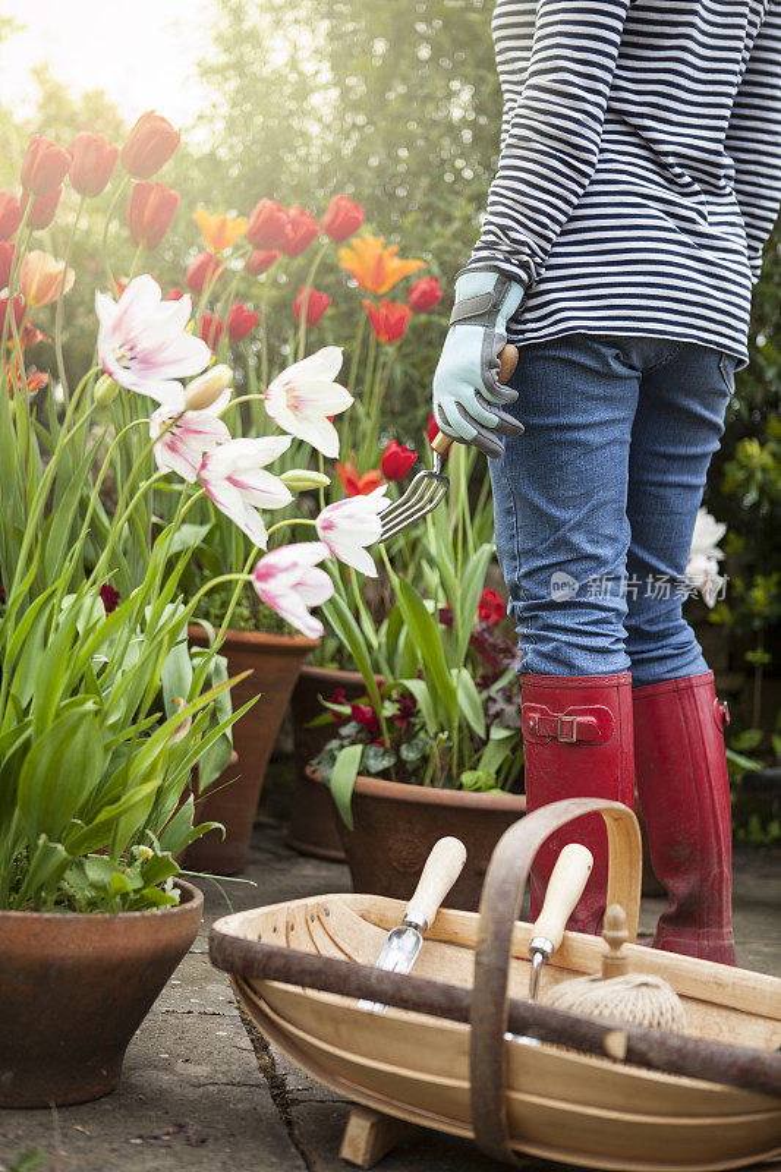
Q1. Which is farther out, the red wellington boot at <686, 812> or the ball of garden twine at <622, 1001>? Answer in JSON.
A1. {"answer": "red wellington boot"}

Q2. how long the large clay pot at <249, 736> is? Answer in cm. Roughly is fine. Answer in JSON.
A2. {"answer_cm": 37}

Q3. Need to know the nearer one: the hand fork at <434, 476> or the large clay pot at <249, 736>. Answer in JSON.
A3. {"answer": "hand fork"}

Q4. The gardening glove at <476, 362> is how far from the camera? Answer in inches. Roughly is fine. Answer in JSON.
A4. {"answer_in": 81}

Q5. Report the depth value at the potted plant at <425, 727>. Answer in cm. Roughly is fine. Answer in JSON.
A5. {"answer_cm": 272}

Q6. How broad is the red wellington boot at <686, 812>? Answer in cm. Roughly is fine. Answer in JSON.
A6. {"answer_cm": 10}

